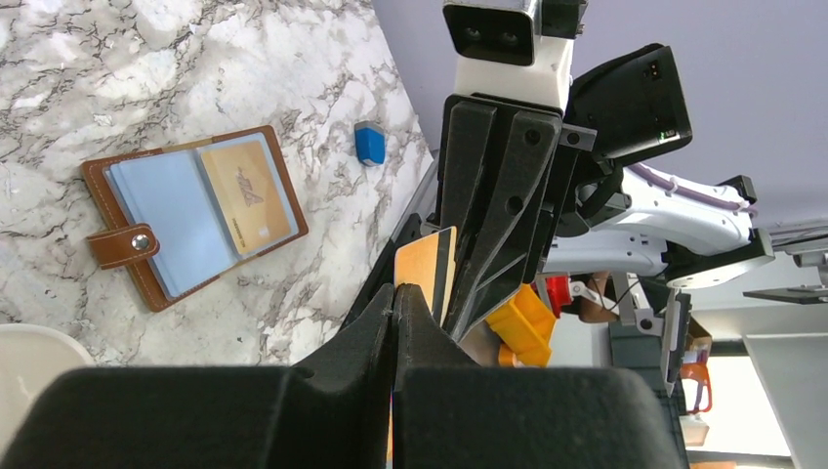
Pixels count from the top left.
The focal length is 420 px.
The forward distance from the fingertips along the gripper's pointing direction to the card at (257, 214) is 0.165 m.
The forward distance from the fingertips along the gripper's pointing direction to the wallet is 0.142 m.
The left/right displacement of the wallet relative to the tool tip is 0.157 m left.
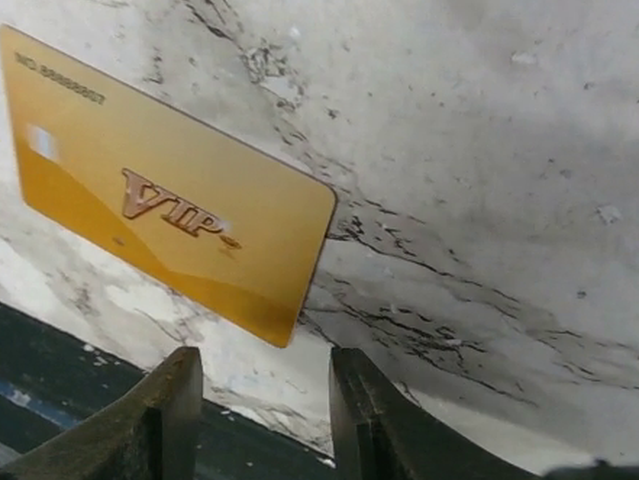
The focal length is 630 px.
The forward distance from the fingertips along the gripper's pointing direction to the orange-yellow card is 0.026 m.
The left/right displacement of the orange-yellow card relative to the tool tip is 0.019 m left.
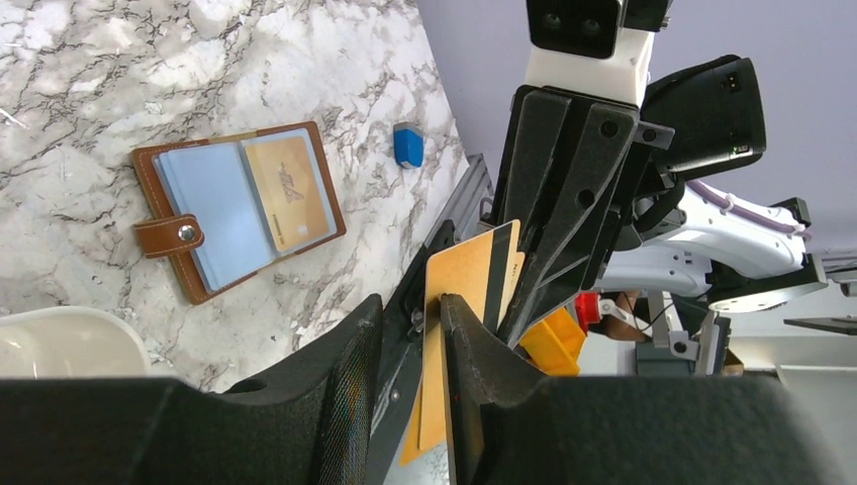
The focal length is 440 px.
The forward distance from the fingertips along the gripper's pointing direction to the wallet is 0.157 m.
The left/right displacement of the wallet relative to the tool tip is 0.133 m left.
